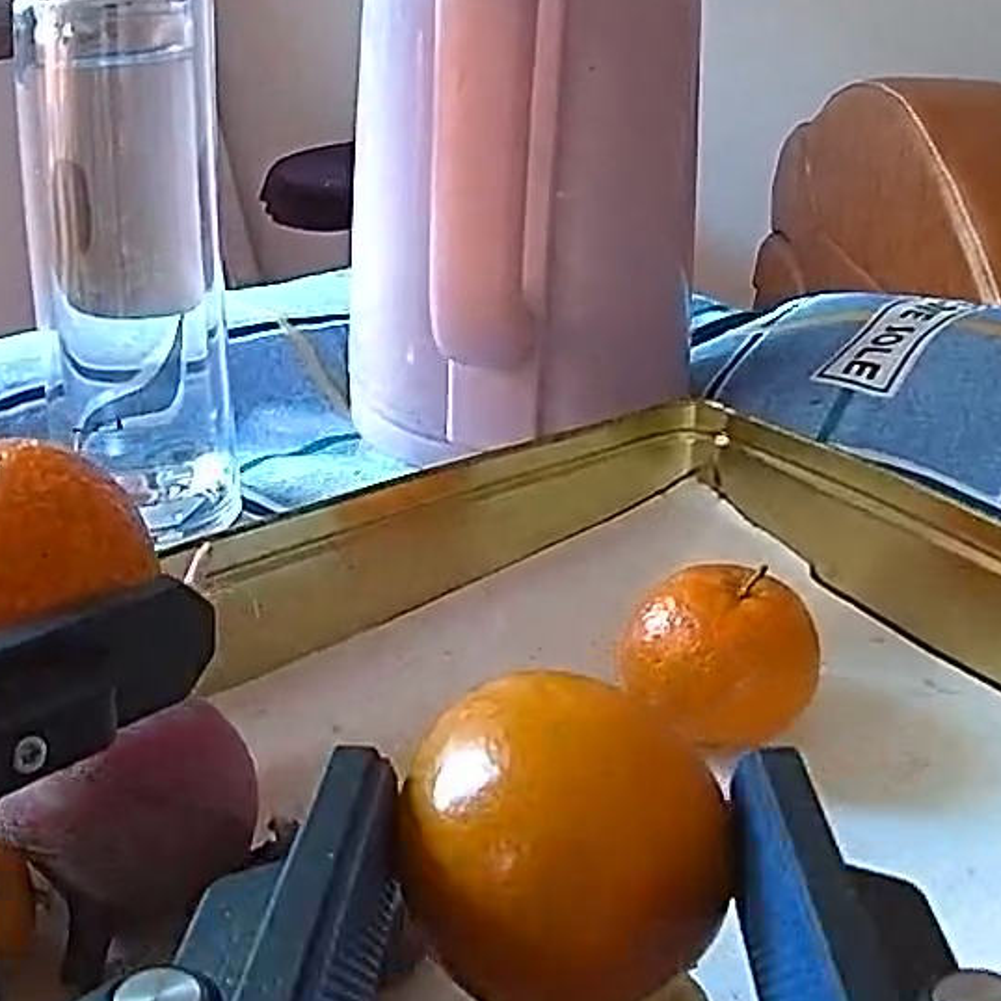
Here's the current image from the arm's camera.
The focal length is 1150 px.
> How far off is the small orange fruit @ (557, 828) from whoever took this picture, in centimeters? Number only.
10.3
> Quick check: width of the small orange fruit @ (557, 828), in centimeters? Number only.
3.2
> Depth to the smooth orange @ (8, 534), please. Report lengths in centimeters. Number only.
14.0
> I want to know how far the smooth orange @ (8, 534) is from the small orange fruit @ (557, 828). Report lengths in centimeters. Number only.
8.6
